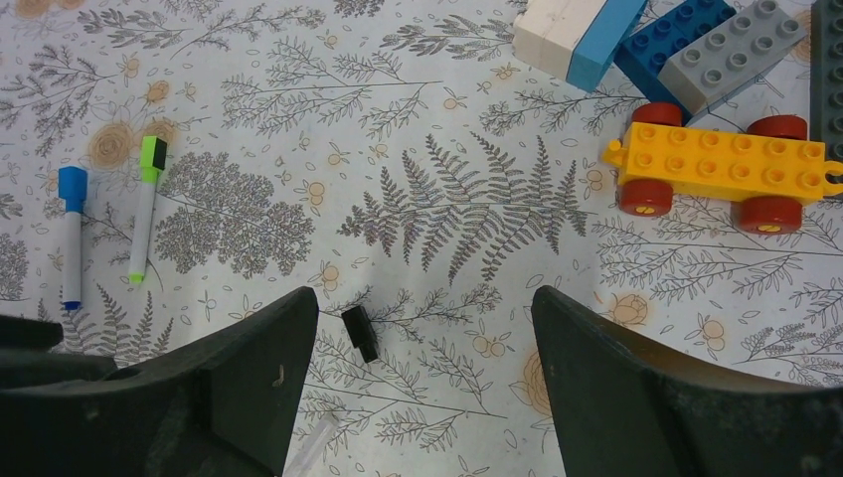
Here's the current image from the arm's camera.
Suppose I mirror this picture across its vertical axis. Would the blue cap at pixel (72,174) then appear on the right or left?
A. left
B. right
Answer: B.
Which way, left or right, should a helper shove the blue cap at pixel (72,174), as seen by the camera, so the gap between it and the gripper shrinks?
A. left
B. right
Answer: B.
